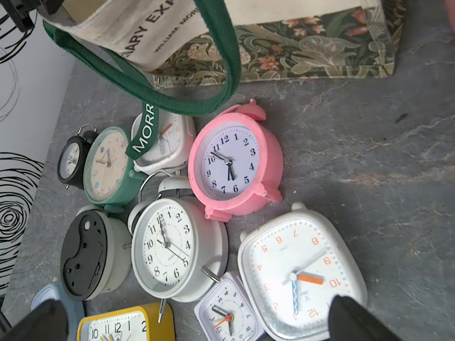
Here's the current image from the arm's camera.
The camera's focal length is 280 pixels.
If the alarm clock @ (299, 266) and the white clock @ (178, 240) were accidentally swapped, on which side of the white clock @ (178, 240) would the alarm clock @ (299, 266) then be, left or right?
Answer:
left
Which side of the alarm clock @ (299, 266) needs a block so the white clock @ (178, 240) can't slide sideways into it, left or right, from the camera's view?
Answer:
left
